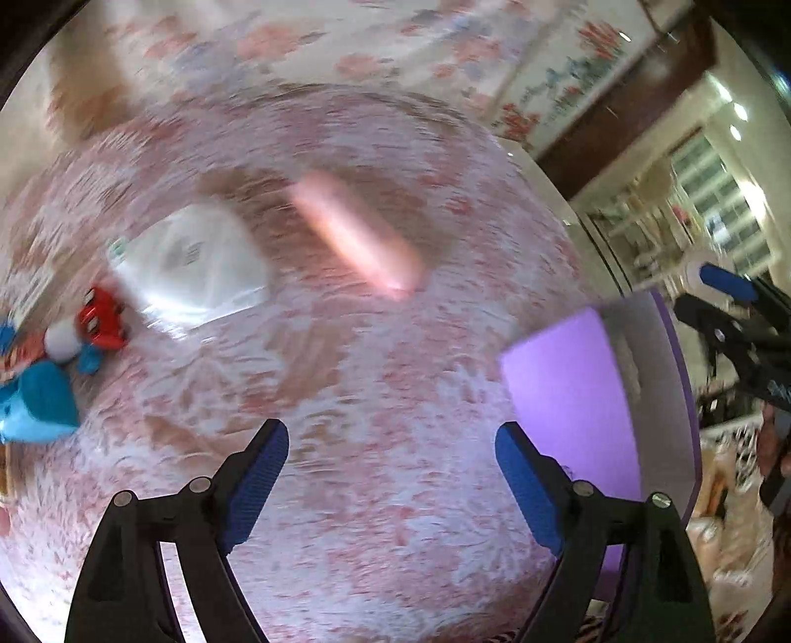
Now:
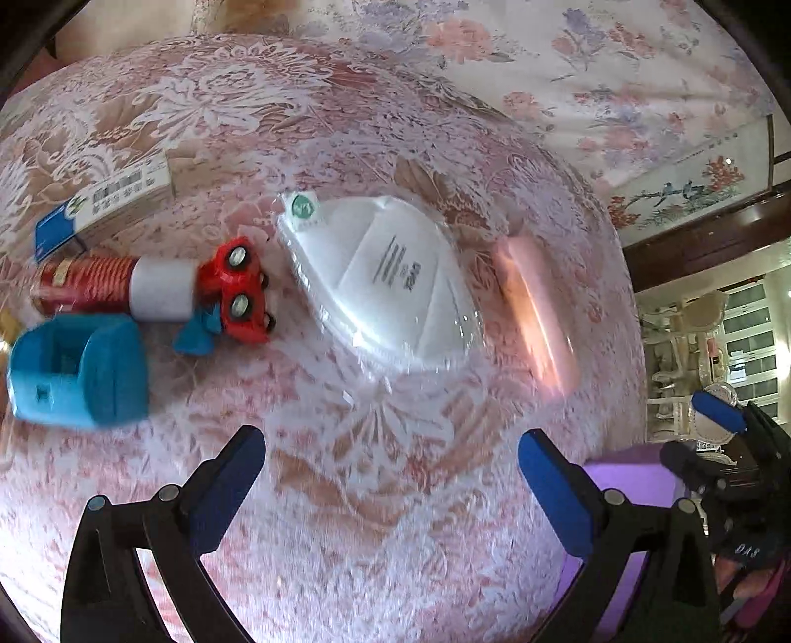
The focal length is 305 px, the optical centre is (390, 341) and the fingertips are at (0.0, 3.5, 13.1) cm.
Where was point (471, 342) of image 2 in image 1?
[264, 280]
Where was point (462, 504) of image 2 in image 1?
[322, 428]
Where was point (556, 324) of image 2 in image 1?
[369, 229]
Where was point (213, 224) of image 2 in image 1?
[87, 287]
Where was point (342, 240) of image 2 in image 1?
[144, 255]
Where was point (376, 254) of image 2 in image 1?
[164, 253]
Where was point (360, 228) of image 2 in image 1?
[156, 241]
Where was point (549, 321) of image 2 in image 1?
[357, 230]
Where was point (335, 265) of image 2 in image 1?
[141, 273]
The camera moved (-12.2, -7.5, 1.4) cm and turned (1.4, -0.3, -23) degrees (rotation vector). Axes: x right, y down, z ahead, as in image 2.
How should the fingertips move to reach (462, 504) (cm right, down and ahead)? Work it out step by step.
Match in image 1: (322, 428)
Lens distortion: too large to triangulate
Depth by eye ≈ 19.4 cm
Right of the camera ≈ 5.2 cm
Down from the camera ≈ 11.8 cm
Offset = (right, down, depth) − fingertips = (5.2, 11.8, 19.4) − (0.0, 3.5, 13.1) = (5.2, 8.3, 6.3) cm
Between the fingers? no
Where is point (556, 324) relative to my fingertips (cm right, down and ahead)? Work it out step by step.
Match in image 1: (369, 229)
Lens distortion: too large to triangulate
Depth by eye ≈ 22.7 cm
Right of the camera ≈ 13.8 cm
Down from the camera ≈ -1.5 cm
Offset = (right, down, depth) − fingertips = (13.8, -1.5, 22.7) − (0.0, 3.5, 13.1) = (13.8, -5.0, 9.6) cm
Between the fingers? no
